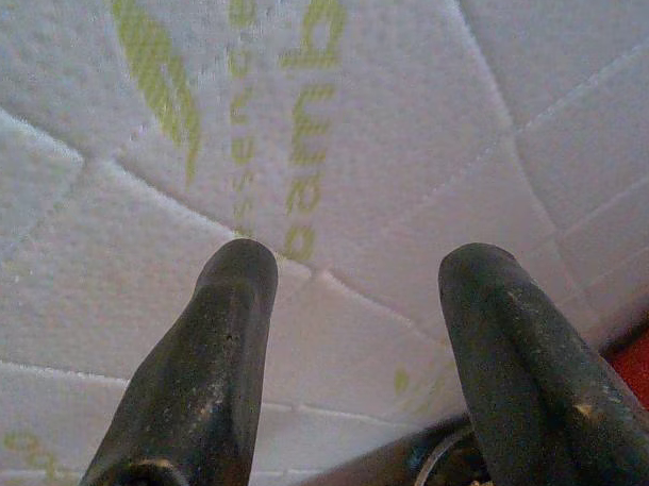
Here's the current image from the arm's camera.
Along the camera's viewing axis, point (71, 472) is 26.7 cm out.
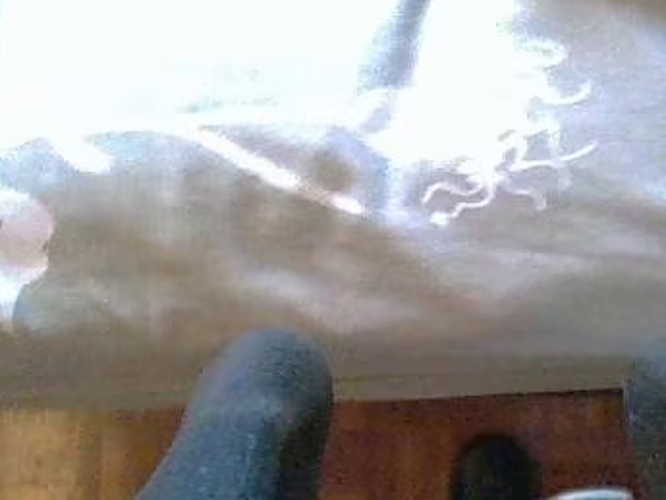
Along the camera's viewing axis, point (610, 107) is 22.6 cm out.
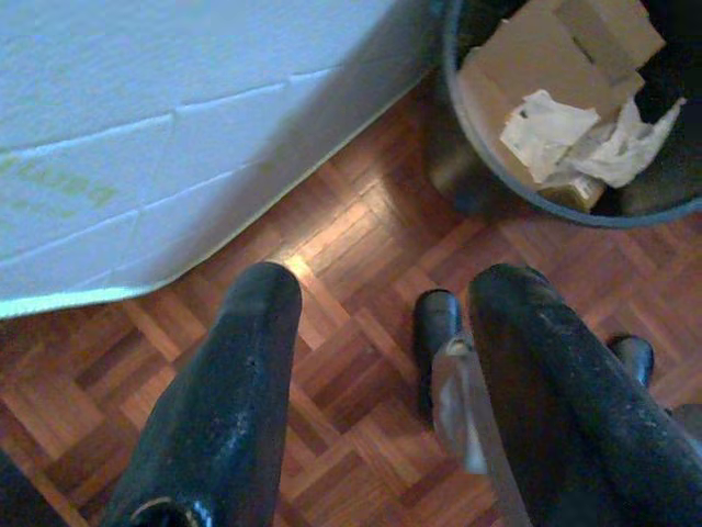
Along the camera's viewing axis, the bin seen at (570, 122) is 48.4 cm out.
